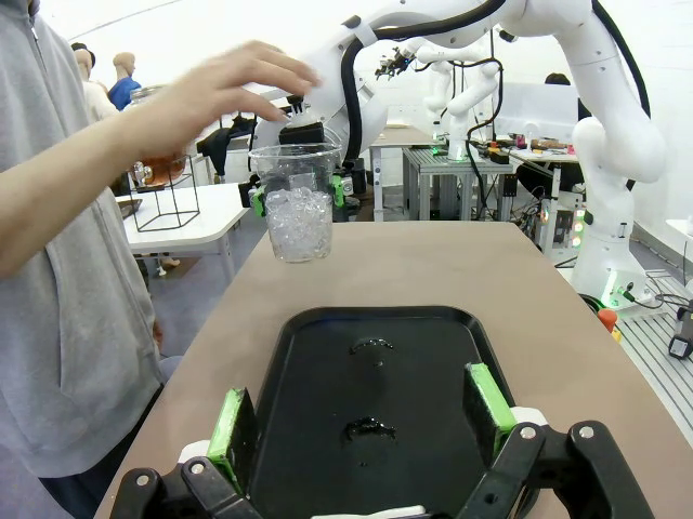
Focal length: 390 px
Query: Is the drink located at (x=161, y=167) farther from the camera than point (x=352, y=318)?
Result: Yes
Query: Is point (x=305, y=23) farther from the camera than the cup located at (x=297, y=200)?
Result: Yes
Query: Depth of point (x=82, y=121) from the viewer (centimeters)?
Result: About 41.3 centimeters
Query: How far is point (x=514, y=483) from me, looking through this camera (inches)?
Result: About 3.1 inches
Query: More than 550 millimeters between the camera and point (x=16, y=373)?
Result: No
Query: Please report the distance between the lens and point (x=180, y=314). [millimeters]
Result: About 2299 millimeters
